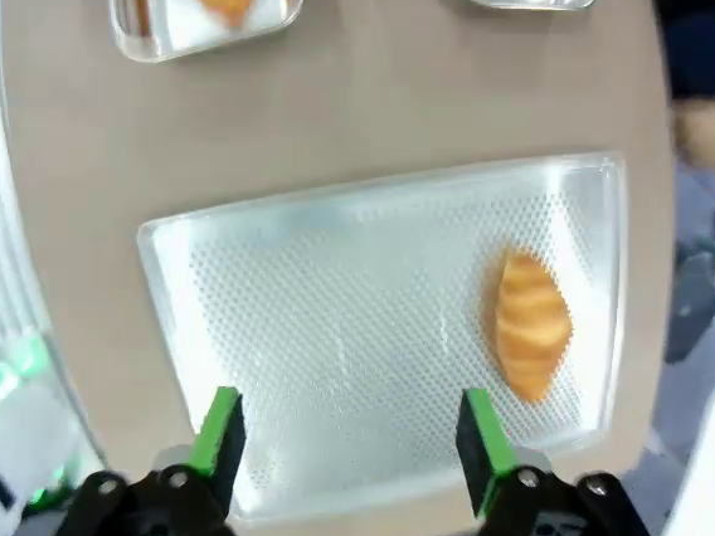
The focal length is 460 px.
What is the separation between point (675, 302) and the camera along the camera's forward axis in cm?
97.5

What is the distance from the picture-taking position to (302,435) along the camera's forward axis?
15.29 inches

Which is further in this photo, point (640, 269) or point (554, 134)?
point (640, 269)

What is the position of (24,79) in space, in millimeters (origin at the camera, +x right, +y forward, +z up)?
(-270, 278, 155)

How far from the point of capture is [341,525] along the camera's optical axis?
0.427 m

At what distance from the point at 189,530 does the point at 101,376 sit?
0.339 metres

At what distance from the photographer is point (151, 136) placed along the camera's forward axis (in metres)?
0.308

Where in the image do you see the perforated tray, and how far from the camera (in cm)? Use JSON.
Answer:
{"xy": [326, 293], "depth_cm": 35.6}

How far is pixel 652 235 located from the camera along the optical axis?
38.8 cm

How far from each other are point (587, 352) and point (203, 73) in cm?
42.4

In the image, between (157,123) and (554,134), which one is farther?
(554,134)

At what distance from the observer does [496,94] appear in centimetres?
33.4

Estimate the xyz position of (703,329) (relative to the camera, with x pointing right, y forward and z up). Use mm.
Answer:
(974, 1015, -166)

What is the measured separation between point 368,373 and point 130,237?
225 millimetres

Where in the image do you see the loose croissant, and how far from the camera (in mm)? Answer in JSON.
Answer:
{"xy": [533, 325], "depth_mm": 339}

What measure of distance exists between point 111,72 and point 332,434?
1.172 ft

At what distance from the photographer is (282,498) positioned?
0.404m

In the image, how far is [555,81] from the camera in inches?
13.23
